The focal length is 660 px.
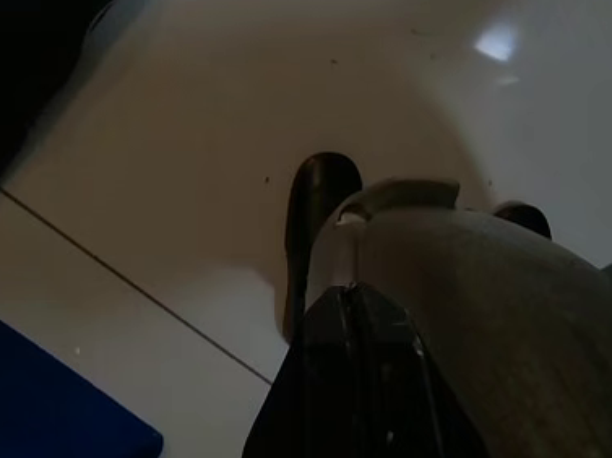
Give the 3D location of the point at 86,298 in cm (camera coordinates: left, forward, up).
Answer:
(19.7, 59.4, -6.2)

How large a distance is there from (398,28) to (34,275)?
390mm

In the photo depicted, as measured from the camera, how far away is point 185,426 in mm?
625

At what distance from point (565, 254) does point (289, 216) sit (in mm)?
469

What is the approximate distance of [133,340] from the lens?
607 mm

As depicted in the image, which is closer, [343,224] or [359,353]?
[359,353]

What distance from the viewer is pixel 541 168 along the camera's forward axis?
2.072 ft

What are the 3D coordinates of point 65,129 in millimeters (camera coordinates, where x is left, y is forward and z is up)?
(205, 564, 85)

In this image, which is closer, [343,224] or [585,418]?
[585,418]

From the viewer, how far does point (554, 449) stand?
8.6cm

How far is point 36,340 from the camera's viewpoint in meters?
0.59

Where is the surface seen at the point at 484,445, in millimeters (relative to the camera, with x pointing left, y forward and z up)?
(-21, 78, -26)

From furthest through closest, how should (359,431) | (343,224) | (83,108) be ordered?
(83,108), (343,224), (359,431)

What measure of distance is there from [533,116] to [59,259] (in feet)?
1.49

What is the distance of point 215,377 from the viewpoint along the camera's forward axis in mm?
624

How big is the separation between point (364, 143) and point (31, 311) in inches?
13.11

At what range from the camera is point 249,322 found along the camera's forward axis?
2.044 ft

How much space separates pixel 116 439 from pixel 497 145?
0.45m

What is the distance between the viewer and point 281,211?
611 mm

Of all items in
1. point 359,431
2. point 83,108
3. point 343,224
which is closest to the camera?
point 359,431

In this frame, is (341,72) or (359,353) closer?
(359,353)

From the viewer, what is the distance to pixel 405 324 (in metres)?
0.09

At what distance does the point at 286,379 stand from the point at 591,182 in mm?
623
